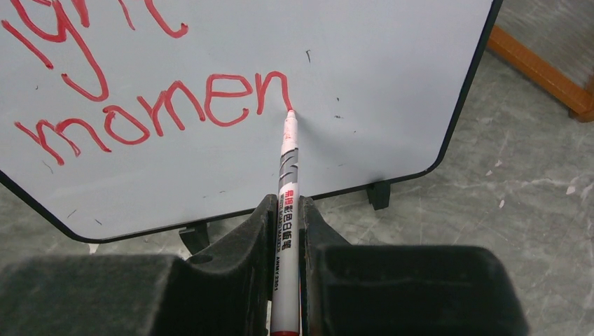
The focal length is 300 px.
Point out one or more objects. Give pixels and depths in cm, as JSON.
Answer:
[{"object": "red marker", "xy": [288, 161], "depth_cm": 15.5}, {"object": "wooden shelf", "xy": [539, 70], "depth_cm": 29.2}, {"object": "whiteboard", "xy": [385, 70], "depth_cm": 17.4}]

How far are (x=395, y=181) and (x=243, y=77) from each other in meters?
0.154

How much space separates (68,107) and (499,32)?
1.190 feet

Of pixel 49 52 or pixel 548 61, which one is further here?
pixel 548 61

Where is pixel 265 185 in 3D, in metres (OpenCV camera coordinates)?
(-0.028, 0.014, 0.226)

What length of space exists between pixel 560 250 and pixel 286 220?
1.000 feet

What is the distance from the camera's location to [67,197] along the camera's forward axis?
0.667 feet

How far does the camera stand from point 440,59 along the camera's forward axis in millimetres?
176

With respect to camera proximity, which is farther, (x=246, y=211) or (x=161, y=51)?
(x=246, y=211)

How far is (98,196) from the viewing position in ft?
0.681

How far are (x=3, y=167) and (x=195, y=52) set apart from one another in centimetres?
13.9

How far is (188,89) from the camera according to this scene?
0.535ft

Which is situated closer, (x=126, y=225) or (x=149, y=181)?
(x=149, y=181)

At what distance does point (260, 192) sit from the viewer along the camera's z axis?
0.230m

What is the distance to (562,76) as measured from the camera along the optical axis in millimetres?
294

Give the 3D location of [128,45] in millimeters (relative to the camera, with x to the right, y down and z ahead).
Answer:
(-82, -57, 142)

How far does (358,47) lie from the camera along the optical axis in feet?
0.530

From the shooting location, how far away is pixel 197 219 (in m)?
0.240
